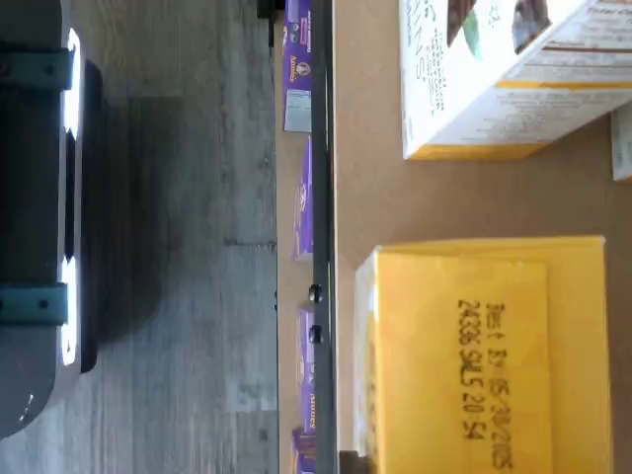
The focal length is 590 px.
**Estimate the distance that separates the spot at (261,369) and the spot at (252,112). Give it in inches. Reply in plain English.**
The distance is about 16.9 inches.

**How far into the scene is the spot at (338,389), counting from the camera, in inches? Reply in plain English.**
About 9.9 inches.

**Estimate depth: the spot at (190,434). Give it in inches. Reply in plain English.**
About 37.5 inches from the camera.

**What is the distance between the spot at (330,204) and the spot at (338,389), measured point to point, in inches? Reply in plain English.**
I get 3.3 inches.

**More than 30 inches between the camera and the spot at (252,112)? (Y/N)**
Y.

